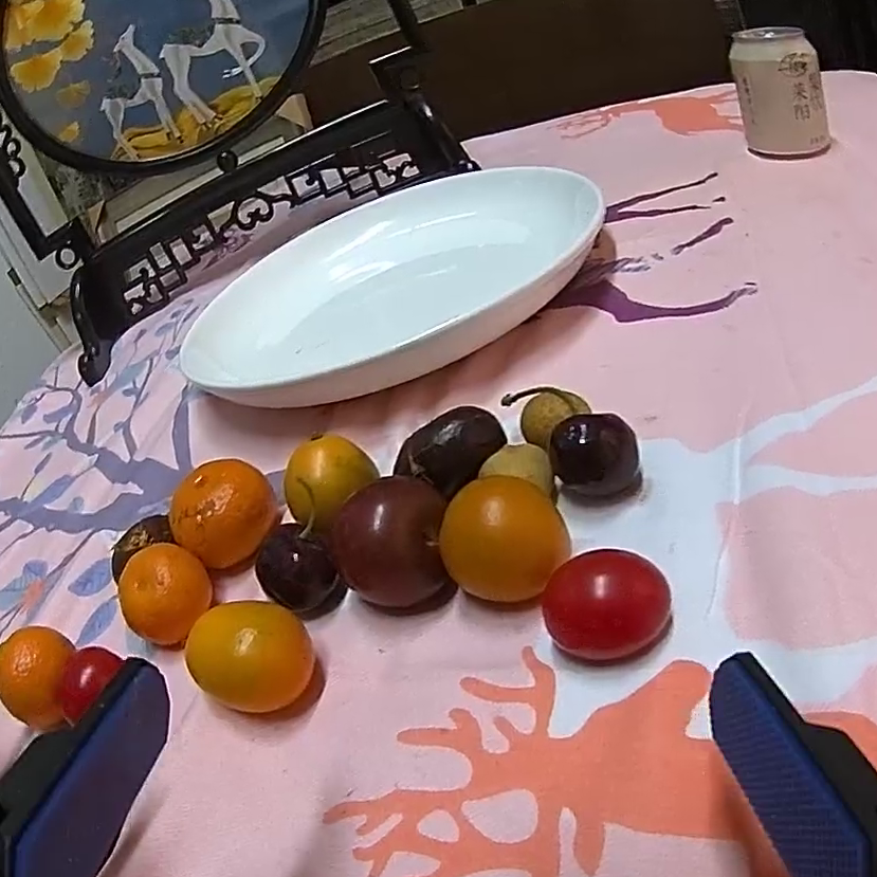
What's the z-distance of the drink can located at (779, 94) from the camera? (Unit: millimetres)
337 mm from the camera.

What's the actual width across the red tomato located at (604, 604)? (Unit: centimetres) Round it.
Maybe 3 cm.

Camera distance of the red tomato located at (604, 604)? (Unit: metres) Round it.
Somewhere near 0.16 m.

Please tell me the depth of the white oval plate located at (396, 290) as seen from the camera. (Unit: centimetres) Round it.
38 cm or so.

